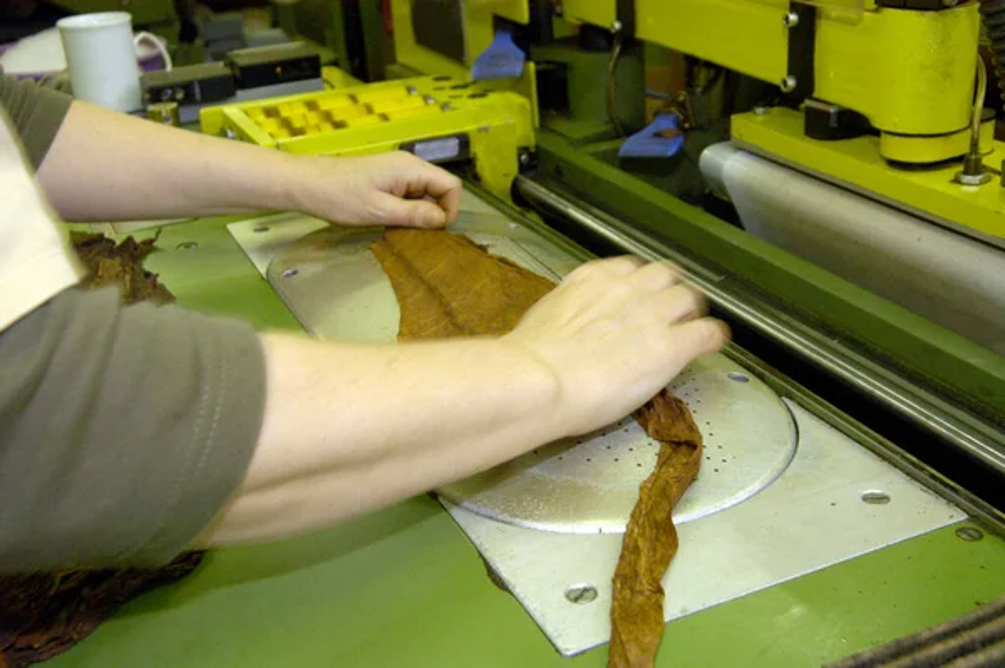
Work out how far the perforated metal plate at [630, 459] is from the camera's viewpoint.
About 1.12 metres
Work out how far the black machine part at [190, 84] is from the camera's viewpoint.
About 1.77 metres
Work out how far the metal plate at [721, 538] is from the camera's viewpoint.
About 1.06 metres
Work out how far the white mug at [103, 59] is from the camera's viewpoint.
About 1.76 metres
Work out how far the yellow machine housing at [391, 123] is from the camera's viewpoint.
About 1.55 metres
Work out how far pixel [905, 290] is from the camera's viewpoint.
About 1.24 metres
